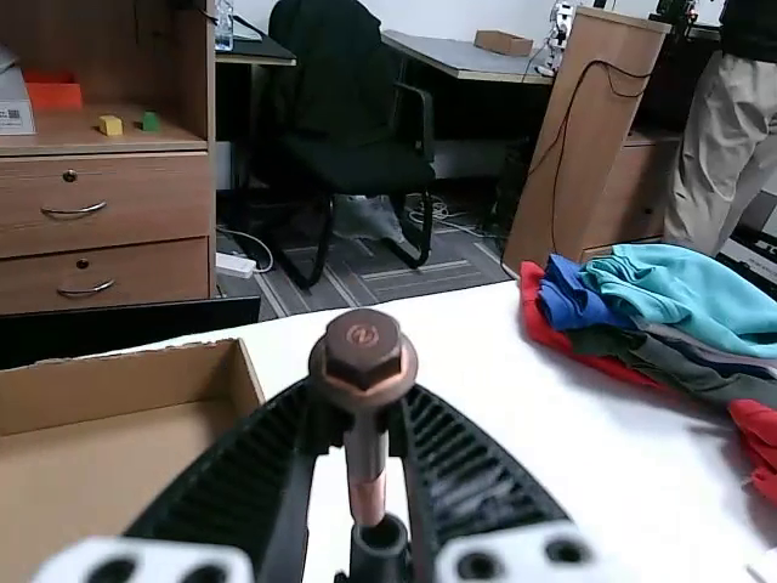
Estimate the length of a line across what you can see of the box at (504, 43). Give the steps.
Physical size ≈ 25.6 cm
Opposite edges: (476, 36), (531, 50)
Size in pixels = √((531 − 476)² + (50 − 36)²) = 57 px
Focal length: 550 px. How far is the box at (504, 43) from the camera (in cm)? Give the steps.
Depth = focal length × physical size / size in pixels = 550 × 25.6 / 57 = 247.0 cm
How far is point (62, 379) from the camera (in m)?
0.377
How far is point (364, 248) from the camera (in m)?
2.176
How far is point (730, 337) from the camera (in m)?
0.456
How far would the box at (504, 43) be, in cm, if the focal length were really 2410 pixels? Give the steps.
Depth = focal length × physical size / size in pixels = 2410 × 25.6 / 57 = 1082.4 cm
